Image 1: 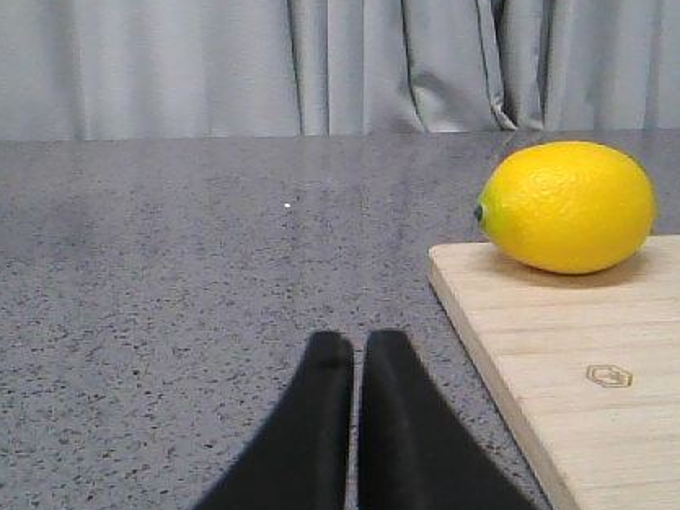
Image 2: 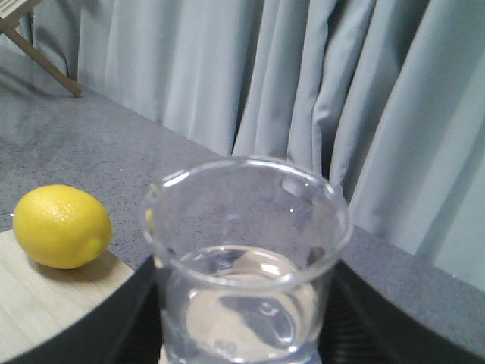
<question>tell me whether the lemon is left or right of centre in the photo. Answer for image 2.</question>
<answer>left</answer>
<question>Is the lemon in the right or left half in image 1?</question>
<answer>right</answer>
